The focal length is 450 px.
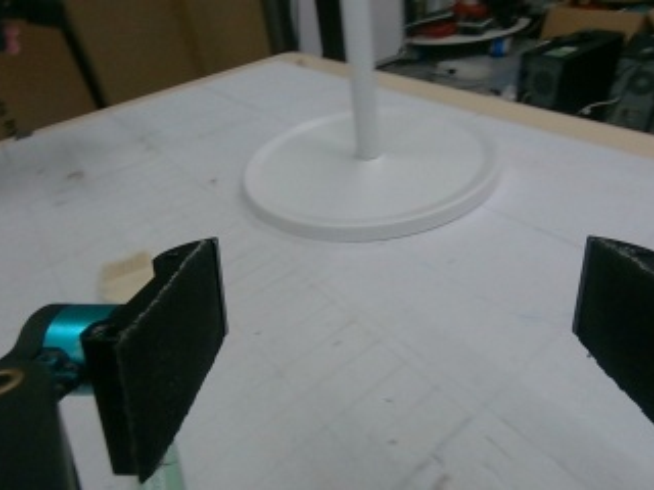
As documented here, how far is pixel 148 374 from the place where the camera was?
70 mm

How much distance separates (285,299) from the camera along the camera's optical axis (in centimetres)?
25.8

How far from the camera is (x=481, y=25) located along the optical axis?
8.380 feet

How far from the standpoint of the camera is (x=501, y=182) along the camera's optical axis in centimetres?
32.3

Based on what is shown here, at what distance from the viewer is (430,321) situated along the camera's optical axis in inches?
8.96

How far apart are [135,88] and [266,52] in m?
0.497

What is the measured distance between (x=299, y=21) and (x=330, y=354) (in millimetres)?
1588

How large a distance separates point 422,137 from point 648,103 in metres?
1.445

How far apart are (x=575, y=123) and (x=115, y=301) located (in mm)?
405

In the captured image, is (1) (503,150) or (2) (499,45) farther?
(2) (499,45)

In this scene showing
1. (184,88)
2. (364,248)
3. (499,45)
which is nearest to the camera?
(364,248)

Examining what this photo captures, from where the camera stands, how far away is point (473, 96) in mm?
476

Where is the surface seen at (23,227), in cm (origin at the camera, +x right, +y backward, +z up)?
(-24.9, -37.8, 1.4)

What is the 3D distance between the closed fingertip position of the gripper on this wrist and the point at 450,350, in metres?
0.117

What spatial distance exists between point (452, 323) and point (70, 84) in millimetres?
1621

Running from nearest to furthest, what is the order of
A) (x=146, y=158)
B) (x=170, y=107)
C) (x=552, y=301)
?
(x=552, y=301) → (x=146, y=158) → (x=170, y=107)

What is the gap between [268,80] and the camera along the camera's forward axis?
0.626 meters

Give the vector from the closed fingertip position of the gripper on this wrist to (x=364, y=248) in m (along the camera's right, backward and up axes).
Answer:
(0.009, -0.174, 0.004)

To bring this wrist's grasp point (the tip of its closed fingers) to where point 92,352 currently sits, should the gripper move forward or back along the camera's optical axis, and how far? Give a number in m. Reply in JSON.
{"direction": "back", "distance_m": 0.047}

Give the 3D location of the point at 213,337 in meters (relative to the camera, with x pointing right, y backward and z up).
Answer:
(-0.024, -0.094, -0.019)

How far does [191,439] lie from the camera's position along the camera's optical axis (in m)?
0.196

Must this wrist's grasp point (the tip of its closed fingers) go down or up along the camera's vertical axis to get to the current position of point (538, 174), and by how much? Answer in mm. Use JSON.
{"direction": "up", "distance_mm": 60}

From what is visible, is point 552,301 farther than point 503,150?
No

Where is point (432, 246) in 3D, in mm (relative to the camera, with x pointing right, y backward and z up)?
(67, -277, -1)

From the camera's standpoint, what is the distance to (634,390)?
0.078m

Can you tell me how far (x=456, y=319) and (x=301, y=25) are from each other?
5.176ft

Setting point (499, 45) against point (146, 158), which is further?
point (499, 45)
